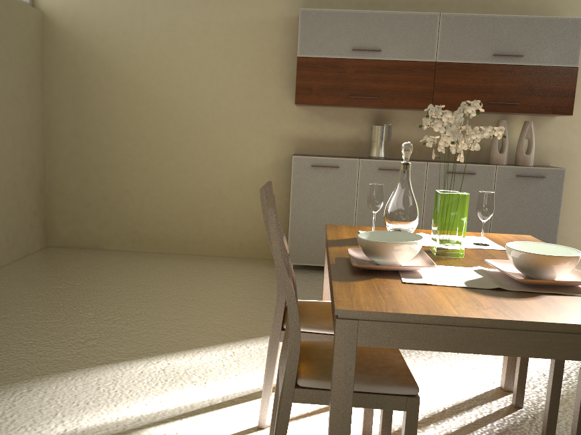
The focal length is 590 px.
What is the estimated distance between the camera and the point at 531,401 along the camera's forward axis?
114 inches

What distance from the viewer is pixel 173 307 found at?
159 inches

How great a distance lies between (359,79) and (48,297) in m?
3.01

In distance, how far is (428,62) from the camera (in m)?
5.00

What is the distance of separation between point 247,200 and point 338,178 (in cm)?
93

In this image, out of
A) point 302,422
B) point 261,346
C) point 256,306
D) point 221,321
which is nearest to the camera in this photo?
point 302,422

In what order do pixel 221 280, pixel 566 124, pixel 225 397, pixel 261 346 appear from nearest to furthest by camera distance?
pixel 225 397 < pixel 261 346 < pixel 221 280 < pixel 566 124

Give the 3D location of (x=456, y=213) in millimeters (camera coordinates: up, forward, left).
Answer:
(15, 2288, -635)

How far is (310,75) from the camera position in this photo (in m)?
5.05

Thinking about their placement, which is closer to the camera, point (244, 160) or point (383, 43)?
point (383, 43)

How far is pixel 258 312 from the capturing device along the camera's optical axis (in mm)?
4047

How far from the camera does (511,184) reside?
201 inches

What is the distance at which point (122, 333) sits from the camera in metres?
3.52

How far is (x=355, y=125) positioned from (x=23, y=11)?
3047mm

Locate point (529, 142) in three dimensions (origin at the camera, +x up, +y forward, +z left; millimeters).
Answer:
(651, 5227, -2072)

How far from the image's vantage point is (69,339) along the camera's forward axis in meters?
3.36

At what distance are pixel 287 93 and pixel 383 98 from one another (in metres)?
0.89

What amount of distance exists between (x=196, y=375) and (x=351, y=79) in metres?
3.02

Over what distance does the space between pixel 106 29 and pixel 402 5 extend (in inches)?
105

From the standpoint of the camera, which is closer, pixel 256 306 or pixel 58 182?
pixel 256 306

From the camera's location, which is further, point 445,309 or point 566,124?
point 566,124

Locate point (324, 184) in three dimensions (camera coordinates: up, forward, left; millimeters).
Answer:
(285, 5183, -299)

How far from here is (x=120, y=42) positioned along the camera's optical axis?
213 inches
